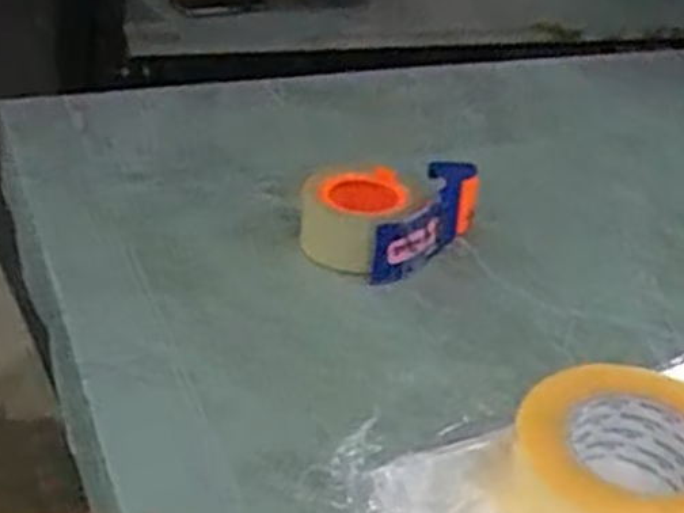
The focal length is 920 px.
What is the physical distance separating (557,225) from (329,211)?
0.695 feet

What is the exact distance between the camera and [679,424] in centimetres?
53.4

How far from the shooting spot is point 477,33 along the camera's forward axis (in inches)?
81.45

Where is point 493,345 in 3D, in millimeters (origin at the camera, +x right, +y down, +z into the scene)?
(114, 67, 690)

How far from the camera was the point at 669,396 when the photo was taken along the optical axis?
1.723ft

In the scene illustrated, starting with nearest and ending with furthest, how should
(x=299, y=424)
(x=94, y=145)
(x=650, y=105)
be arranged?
1. (x=299, y=424)
2. (x=94, y=145)
3. (x=650, y=105)

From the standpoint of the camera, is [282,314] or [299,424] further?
[282,314]

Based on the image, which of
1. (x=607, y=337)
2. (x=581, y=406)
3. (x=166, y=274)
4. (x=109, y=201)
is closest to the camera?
(x=581, y=406)

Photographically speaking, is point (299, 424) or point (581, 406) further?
point (299, 424)

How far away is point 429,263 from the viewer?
2.620 feet

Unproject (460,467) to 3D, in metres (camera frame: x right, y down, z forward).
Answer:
(0.070, 0.123, 0.542)

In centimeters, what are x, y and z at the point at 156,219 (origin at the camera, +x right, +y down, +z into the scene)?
(-17.1, -3.5, 86.0)

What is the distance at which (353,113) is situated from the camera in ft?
3.81

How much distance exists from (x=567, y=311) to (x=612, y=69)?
568mm

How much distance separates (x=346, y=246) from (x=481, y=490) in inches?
11.49

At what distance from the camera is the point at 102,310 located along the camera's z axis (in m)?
0.80

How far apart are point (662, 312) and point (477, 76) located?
527 mm

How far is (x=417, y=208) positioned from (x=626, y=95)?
50.2 cm

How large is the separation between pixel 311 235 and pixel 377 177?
89 mm

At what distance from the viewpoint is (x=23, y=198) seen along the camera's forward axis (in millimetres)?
998

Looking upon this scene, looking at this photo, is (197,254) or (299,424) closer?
(299,424)

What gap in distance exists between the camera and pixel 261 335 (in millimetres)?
709

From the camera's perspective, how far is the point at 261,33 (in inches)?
76.78
